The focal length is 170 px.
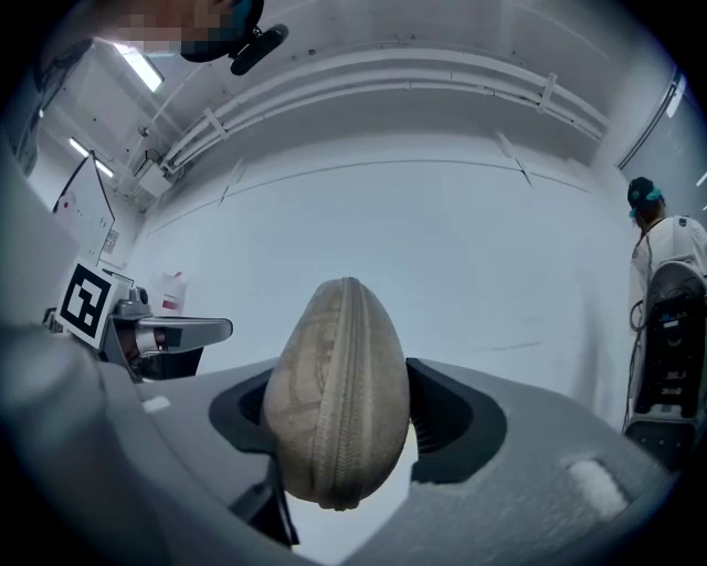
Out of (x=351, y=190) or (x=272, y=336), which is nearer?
(x=272, y=336)

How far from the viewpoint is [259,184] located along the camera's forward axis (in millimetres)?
1093

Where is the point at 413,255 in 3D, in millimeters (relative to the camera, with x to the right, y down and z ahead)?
(260, -103, 697)

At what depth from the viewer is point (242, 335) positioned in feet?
2.498

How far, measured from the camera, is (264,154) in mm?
1304

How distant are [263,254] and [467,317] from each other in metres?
1.049

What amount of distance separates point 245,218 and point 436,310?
1.276m

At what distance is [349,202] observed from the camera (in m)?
0.856

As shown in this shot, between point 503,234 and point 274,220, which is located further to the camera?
point 274,220

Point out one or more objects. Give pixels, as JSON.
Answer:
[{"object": "case", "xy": [338, 404]}]

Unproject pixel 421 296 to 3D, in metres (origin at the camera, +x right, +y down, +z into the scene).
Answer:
(0.271, 0.069, 0.641)

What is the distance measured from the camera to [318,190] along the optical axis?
3.051 ft

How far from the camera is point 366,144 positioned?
1.047 metres

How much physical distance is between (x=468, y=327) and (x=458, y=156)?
3.308 ft

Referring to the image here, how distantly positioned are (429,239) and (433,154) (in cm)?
63.6

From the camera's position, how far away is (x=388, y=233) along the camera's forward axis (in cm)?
75.5

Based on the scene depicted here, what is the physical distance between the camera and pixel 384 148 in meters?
0.994

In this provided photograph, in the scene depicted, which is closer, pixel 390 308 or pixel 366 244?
pixel 390 308
